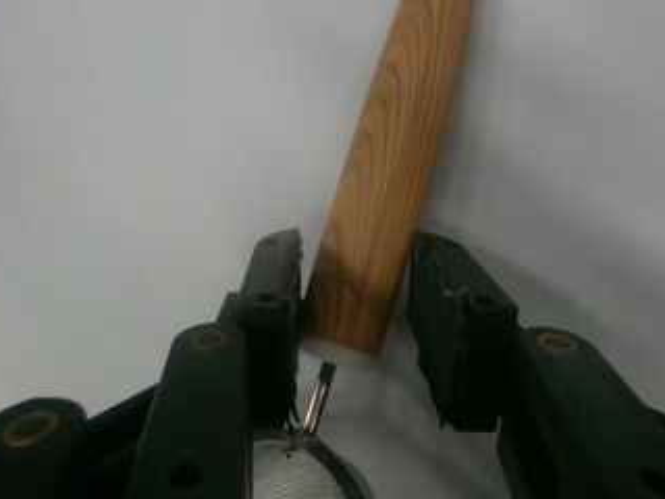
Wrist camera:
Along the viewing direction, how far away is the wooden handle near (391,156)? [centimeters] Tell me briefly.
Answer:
Maybe 9.3 centimetres.
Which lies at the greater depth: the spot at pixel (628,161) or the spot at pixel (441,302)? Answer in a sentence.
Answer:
The spot at pixel (628,161), it's more distant.
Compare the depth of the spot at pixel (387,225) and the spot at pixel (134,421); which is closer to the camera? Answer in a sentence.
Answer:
The spot at pixel (134,421) is closer to the camera.
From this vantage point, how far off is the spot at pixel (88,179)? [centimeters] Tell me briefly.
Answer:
About 14.5 centimetres from the camera.
